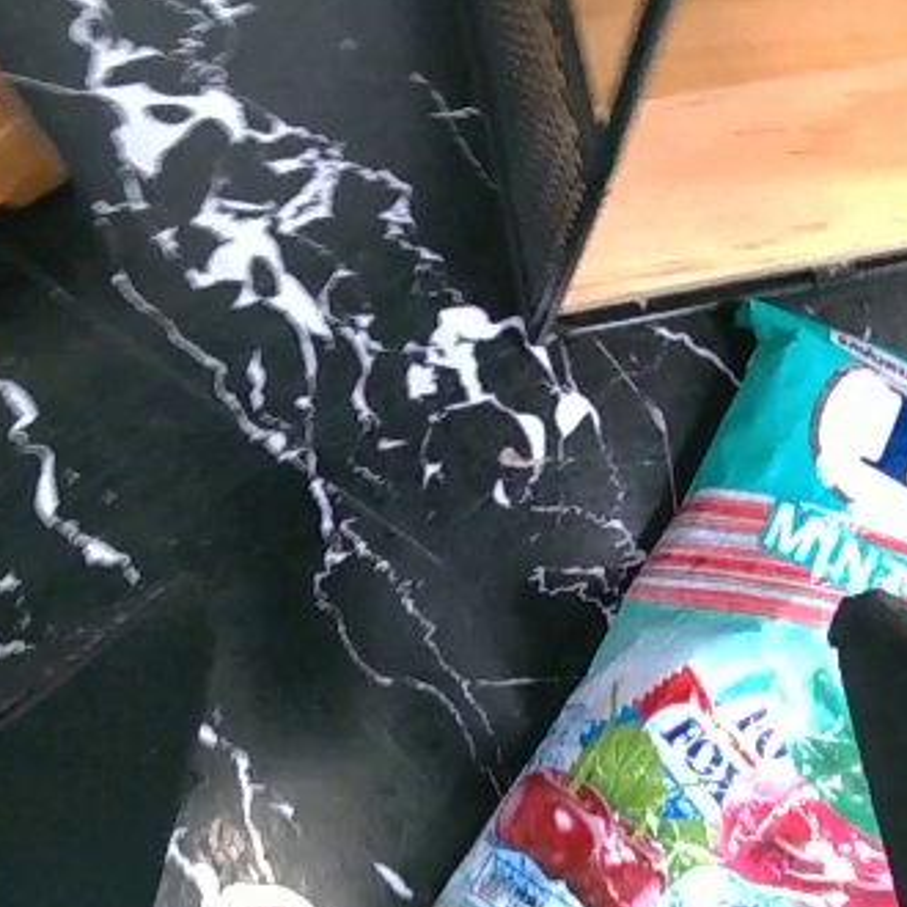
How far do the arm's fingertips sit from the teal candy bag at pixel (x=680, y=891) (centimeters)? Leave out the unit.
8.8
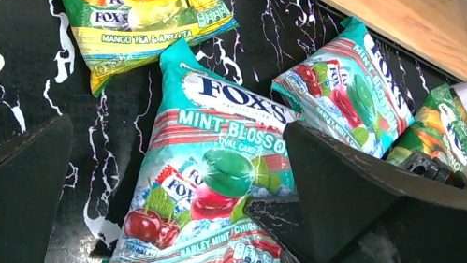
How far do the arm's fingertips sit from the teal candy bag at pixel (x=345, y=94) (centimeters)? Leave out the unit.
24.4
